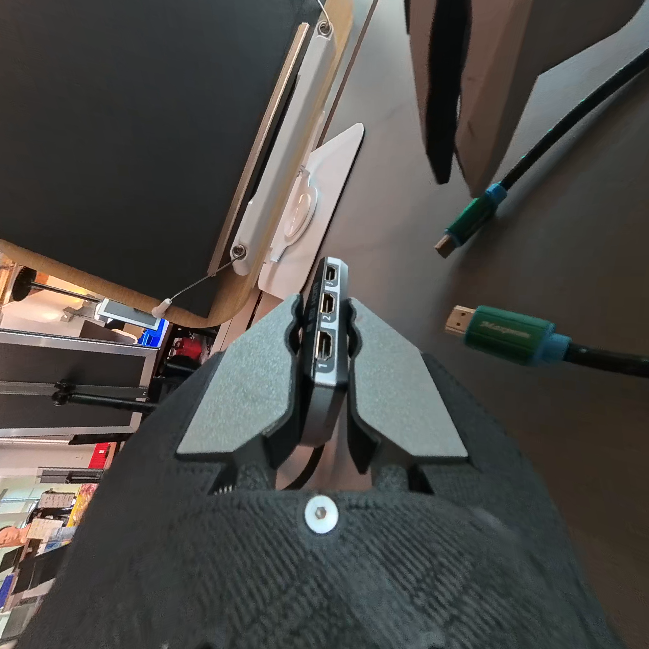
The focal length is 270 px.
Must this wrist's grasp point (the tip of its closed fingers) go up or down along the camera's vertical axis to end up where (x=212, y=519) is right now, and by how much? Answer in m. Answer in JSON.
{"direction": "down", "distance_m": 0.050}

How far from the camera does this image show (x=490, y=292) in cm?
14.3

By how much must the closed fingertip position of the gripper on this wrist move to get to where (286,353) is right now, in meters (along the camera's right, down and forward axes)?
(-0.013, 0.025, -0.059)

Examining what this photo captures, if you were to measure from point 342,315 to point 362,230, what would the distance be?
15.9 centimetres

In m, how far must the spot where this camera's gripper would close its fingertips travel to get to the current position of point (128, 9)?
0.302

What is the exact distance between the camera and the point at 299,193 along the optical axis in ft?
1.304

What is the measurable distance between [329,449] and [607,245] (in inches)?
7.61

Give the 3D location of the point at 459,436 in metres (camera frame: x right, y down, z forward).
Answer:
(0.033, 0.028, 0.068)

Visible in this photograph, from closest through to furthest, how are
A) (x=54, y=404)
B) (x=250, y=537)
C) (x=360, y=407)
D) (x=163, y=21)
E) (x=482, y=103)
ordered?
1. (x=250, y=537)
2. (x=360, y=407)
3. (x=482, y=103)
4. (x=163, y=21)
5. (x=54, y=404)

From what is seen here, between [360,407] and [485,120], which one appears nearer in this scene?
[360,407]

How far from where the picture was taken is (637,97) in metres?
0.117

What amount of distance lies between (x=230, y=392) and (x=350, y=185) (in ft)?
0.942

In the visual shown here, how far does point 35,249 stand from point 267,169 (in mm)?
205

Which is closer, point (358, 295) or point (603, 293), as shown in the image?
point (603, 293)

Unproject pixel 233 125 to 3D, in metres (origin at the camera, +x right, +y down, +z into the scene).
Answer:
(-0.074, -0.163, 0.223)

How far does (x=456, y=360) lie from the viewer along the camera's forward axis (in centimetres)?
14.7

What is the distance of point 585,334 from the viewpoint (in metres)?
0.108

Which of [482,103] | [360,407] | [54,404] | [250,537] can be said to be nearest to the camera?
[250,537]

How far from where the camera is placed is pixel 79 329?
14.874 feet

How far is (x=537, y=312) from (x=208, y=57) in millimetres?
302

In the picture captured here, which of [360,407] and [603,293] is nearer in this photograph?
[360,407]

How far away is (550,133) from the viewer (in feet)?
0.439

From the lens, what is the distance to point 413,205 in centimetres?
21.0

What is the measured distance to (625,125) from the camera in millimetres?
117

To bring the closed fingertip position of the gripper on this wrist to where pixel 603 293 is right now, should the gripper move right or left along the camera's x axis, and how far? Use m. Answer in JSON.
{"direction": "right", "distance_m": 0.110}

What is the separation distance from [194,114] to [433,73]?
196 mm

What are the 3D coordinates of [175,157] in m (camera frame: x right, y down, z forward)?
(-0.123, -0.137, 0.224)
